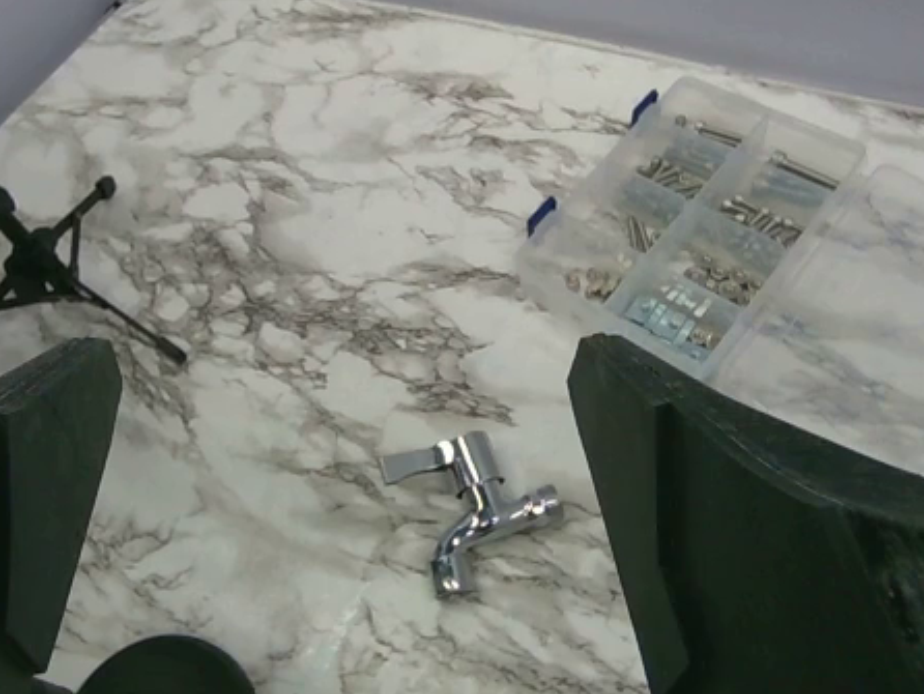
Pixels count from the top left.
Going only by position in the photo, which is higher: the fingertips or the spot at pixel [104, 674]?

the fingertips

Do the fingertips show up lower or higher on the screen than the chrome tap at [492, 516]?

higher

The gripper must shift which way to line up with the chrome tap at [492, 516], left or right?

right

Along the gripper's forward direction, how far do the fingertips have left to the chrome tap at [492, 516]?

90 millimetres

